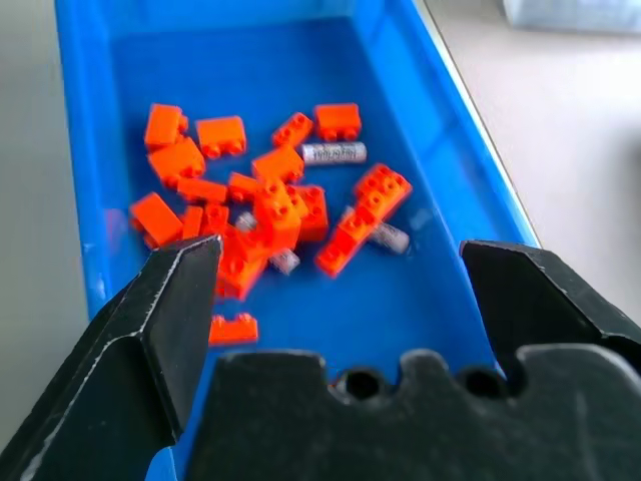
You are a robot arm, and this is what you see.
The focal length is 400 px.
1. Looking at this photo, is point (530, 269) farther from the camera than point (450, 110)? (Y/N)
N
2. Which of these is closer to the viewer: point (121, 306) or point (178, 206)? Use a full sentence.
Depth-wise, of point (121, 306) and point (178, 206), the nearer is point (121, 306).
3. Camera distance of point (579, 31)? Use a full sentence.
The depth of point (579, 31) is 412 mm.
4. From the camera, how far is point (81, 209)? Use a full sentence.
The depth of point (81, 209) is 191 mm.
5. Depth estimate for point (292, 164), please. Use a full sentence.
Point (292, 164) sits 262 mm from the camera.
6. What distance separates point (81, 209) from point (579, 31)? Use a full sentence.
Point (579, 31) lies at a distance from point (81, 209) of about 495 mm.
